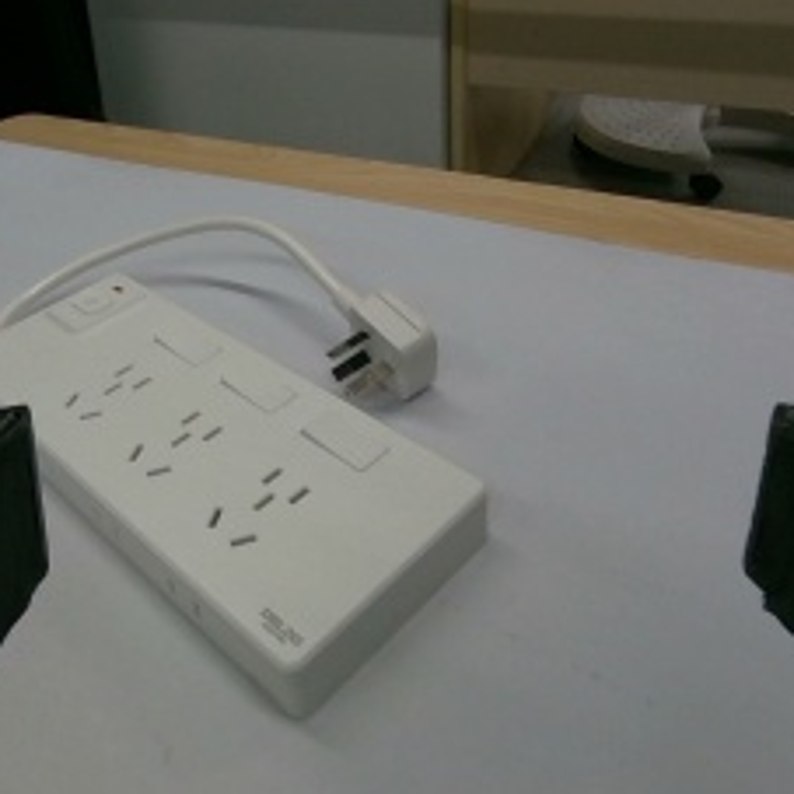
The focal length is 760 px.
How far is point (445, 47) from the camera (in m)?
1.437
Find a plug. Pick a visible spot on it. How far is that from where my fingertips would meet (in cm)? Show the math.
Where the fingertips would meet: pixel (387, 425), depth ~ 11.2 cm
Plug: pixel (386, 355), depth ~ 28.9 cm
Forward = object depth - fingertip depth = 28.9 - 11.2 = 17.7 cm
Right of the fingertips ~ 1.4 cm
Down from the fingertips ~ -1.6 cm
Distance = sqrt(forward**2 + right**2 + down**2) = sqrt(17.7**2 + 1.4**2 + (-1.6)**2) = 17.8 cm
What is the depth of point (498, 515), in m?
0.255
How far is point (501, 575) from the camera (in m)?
0.236
